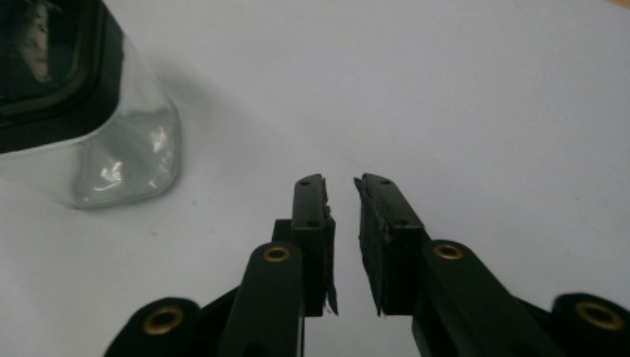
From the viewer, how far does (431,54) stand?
0.770 feet

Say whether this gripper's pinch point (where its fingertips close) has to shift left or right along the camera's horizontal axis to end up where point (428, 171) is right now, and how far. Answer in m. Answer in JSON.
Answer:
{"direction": "right", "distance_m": 0.060}

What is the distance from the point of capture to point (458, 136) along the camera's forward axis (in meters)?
0.20

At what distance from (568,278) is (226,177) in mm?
194

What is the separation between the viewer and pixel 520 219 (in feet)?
0.59

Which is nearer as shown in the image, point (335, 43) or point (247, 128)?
point (247, 128)

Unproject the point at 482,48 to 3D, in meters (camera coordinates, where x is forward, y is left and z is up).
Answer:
(0.236, -0.123, 0.095)

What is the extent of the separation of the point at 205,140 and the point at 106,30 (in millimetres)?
80

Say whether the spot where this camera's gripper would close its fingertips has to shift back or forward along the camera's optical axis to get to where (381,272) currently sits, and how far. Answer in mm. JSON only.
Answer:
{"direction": "back", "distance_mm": 35}

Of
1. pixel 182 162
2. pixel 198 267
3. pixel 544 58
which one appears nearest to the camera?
pixel 198 267

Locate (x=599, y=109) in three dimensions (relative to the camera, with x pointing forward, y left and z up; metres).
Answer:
(0.209, -0.186, 0.045)

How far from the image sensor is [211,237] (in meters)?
0.18

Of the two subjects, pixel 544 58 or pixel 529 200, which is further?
pixel 544 58

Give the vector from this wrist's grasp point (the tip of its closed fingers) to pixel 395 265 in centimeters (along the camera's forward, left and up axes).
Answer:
(-3.8, -1.0, -1.4)

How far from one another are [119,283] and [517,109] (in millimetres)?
262

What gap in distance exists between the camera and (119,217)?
18.9 centimetres

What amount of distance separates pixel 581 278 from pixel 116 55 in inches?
10.16

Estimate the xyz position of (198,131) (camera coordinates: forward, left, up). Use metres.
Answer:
(0.214, 0.077, 0.031)

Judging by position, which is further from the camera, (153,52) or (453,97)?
(153,52)

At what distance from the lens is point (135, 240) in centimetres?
18.2

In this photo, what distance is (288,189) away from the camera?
192 millimetres

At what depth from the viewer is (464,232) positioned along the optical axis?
0.18 metres

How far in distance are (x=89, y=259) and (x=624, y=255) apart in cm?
28.8

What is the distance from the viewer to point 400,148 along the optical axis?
201 mm

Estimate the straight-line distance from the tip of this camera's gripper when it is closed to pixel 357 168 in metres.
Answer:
0.09

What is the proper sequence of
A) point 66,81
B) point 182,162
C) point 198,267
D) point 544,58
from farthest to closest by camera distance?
1. point 544,58
2. point 182,162
3. point 198,267
4. point 66,81

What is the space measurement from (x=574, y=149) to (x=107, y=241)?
0.928 feet
